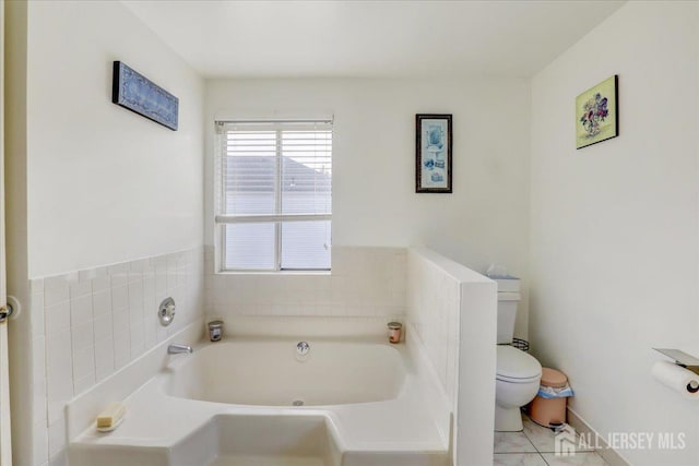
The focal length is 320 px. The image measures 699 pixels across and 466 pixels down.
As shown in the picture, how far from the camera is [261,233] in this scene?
2553mm

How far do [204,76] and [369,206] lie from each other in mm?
1590

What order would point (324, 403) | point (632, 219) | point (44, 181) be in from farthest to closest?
1. point (324, 403)
2. point (632, 219)
3. point (44, 181)

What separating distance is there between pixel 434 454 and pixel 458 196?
1.72 m

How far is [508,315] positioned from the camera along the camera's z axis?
2205 millimetres

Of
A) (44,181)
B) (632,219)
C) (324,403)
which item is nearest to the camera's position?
(44,181)

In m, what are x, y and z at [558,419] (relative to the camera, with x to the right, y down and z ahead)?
(1.26, 1.12, 1.91)

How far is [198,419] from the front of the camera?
1421 millimetres

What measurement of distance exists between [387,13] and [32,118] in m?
1.59

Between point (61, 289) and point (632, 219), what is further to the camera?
point (632, 219)

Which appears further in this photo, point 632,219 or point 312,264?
point 312,264

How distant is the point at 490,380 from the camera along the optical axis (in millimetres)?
1210

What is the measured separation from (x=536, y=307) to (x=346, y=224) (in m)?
1.53

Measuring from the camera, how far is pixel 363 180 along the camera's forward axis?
7.99 feet

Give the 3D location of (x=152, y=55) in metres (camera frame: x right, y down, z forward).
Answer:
(-1.12, -1.01, 1.80)

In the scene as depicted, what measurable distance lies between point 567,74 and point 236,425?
2711 millimetres

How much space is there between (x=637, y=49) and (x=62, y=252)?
8.71 ft

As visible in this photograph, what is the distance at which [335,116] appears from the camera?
242cm

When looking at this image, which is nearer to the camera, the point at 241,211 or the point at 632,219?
the point at 632,219

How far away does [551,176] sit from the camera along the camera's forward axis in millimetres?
2164

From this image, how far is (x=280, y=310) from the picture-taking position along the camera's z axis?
2451mm

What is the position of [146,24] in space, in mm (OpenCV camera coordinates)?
(-1106, -1139, 1732)

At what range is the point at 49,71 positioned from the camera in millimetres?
1173
